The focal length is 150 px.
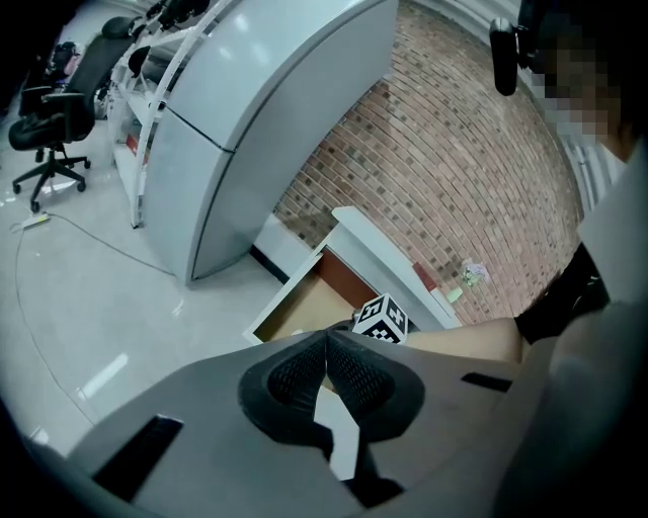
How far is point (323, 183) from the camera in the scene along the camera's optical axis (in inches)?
36.35

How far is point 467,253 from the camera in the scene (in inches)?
33.17

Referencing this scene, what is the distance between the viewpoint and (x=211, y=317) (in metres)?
0.668

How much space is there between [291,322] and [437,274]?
104.4 centimetres

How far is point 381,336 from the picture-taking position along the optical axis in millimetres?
234

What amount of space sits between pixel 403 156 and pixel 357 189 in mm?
348

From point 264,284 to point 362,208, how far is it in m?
0.857

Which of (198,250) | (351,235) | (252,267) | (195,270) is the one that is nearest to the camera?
(351,235)

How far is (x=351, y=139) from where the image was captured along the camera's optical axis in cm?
78.5

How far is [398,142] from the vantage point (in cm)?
73.0

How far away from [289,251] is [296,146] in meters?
0.701

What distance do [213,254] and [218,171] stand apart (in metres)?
0.486

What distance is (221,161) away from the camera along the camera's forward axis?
362 mm

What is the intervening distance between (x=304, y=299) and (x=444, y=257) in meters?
0.992

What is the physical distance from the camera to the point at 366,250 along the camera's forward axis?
39.4cm

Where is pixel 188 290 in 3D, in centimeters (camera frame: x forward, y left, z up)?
(65.5, 73.4, -17.5)

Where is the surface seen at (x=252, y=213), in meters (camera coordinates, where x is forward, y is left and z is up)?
(0.798, 0.410, 0.252)

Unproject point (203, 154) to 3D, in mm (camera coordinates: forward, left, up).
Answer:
(341, 375, 321)

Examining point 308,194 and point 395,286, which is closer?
point 395,286

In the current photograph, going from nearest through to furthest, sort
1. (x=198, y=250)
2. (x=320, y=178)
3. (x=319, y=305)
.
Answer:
(x=319, y=305)
(x=198, y=250)
(x=320, y=178)

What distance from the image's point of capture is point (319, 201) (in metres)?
0.972

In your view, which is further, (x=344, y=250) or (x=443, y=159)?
(x=443, y=159)
